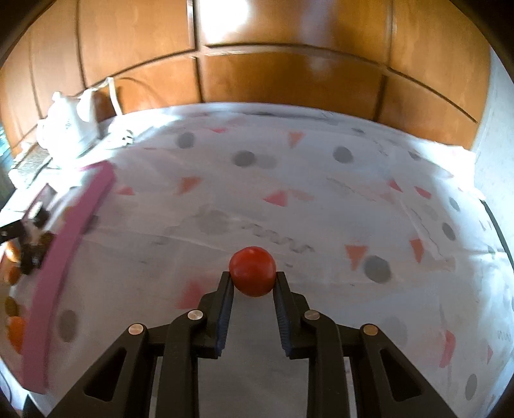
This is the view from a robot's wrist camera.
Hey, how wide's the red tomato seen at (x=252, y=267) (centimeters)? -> That'd be about 2.7 cm.
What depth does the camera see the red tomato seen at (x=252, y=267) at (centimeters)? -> Looks like 11.0 cm.
